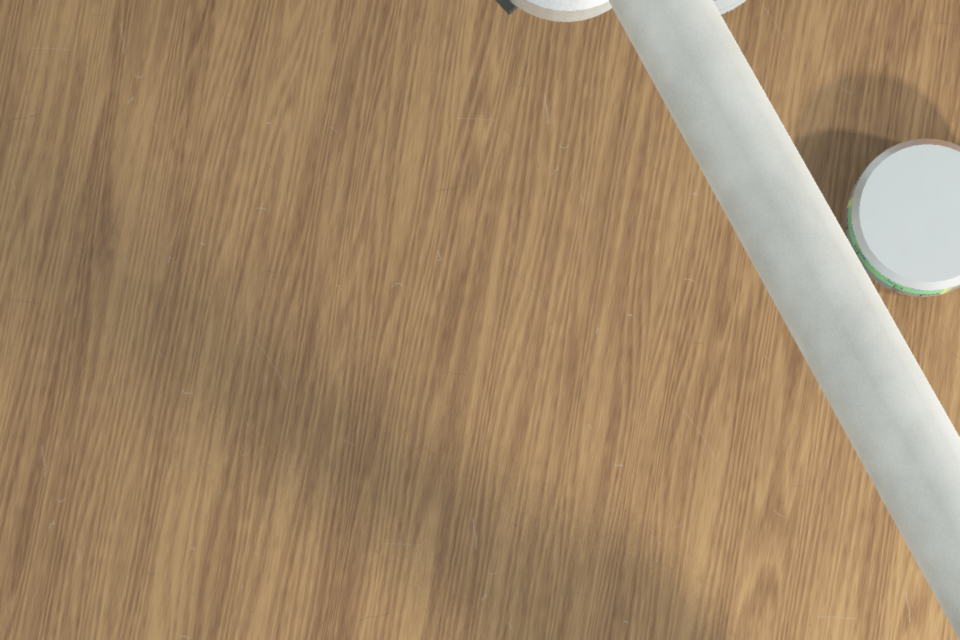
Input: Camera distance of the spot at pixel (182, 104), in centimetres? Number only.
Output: 179
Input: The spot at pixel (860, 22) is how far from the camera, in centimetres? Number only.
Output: 179
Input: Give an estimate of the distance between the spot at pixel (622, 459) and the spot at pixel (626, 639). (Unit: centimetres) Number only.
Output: 10
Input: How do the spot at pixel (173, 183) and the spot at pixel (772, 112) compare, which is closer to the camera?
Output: spot at pixel (772, 112)
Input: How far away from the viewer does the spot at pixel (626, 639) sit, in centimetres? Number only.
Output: 175
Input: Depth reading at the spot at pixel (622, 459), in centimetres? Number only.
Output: 176
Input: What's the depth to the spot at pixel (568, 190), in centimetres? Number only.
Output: 178
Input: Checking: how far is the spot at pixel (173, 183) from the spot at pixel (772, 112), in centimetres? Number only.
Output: 52
